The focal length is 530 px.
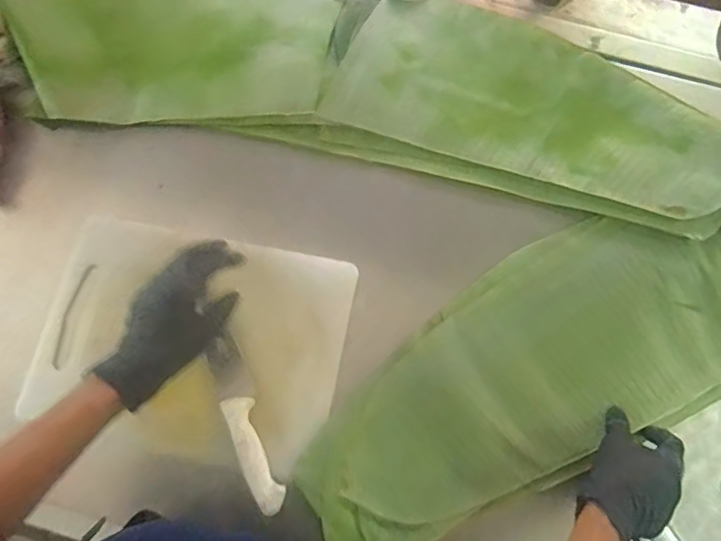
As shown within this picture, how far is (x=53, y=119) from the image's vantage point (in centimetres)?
67.5

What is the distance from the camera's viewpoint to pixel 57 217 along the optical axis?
2.210ft

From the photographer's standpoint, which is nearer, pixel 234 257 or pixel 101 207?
pixel 234 257

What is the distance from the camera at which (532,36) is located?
671mm

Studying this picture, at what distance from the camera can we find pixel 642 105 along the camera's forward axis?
64.0 centimetres

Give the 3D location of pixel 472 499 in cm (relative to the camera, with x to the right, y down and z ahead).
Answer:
(12.2, 24.3, 59.0)

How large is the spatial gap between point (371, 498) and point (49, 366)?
394 millimetres

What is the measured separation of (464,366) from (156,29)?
58.0 centimetres

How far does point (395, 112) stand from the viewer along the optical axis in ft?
2.164

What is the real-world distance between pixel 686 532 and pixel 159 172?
74.5cm

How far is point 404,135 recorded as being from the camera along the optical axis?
0.656 m

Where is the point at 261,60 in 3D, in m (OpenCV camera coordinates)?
(-0.127, -0.272, 0.677)

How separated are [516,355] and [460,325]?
71mm

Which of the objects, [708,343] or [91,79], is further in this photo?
[91,79]

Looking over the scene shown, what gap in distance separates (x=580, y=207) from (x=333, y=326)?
1.082 feet

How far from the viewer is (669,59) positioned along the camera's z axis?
0.674 meters

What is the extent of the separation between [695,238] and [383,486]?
459 millimetres

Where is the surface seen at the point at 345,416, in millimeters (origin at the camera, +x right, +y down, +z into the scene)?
(-15, 162, 620)

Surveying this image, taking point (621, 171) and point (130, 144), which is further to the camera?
point (130, 144)

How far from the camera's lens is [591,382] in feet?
1.971

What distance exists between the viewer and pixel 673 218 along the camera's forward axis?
604 mm
